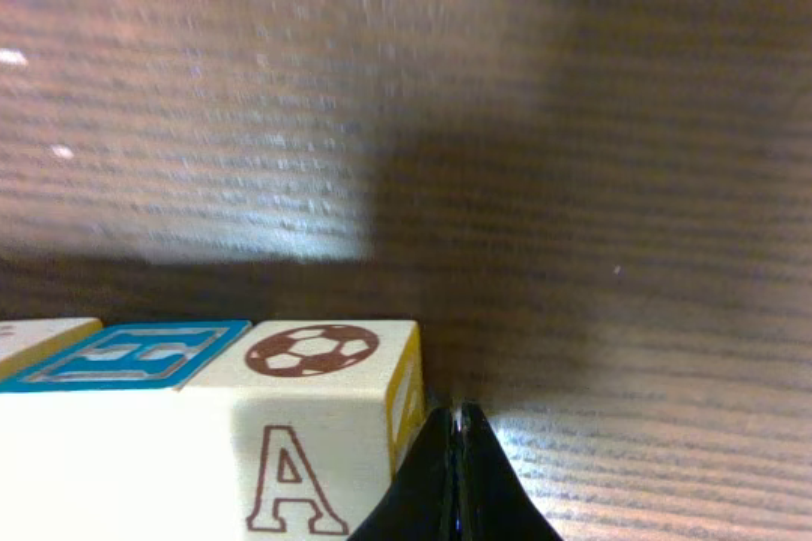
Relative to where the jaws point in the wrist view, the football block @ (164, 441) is 2 centimetres up.
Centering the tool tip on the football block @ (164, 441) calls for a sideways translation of 4 centimetres left.
